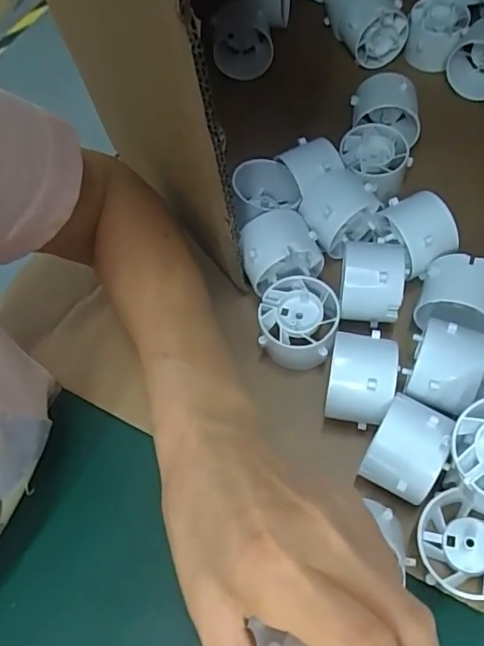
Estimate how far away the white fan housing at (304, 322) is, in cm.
31.4
